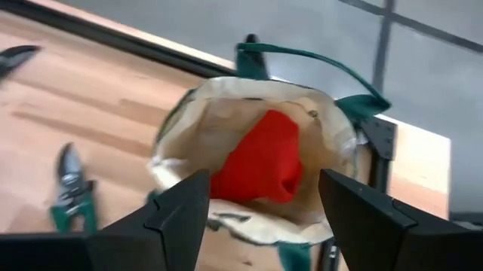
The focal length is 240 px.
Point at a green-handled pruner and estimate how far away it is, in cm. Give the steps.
Pixel: (74, 202)
Endpoints: (69, 143), (73, 216)
Size in the image = sqrt((73 - 69)^2 + (216 - 143)^2) = 73 px
Actual size: about 9.5 cm
Distance from the camera = focal length * actual size / size in the image = 240 * 9.5 / 73 = 31.2 cm
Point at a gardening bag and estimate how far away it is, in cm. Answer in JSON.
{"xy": [220, 111], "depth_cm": 28.6}
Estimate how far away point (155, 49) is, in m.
0.362
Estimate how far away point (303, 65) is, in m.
1.407
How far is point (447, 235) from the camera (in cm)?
4.7
